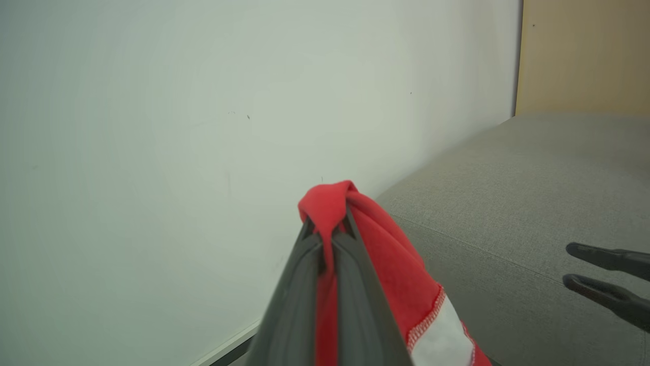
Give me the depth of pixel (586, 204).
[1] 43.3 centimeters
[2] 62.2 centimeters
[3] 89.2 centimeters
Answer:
[1]
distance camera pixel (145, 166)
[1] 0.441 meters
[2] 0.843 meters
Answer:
[1]
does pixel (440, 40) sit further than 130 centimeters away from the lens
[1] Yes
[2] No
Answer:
[2]
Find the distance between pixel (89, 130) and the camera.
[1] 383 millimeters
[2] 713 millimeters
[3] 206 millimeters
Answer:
[1]
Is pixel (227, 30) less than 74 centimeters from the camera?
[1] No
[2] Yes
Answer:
[2]
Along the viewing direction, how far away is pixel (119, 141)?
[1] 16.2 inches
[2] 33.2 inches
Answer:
[1]
